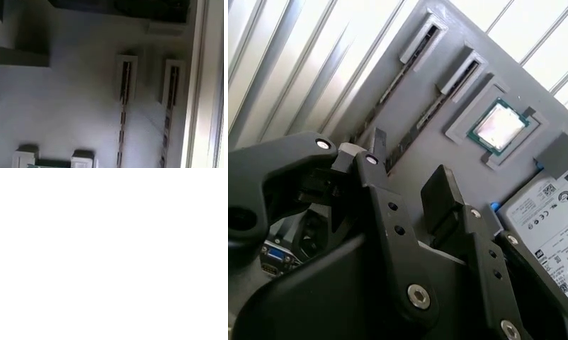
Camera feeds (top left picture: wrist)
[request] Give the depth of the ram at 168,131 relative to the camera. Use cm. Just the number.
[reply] 23.8
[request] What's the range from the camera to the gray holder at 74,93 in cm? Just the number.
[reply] 24.3
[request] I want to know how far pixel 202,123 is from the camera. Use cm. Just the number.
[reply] 24.5
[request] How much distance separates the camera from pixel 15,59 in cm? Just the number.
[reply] 18.4
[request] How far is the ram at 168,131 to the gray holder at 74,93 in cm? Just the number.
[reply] 8.2
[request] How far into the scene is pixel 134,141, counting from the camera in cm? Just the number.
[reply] 24.3
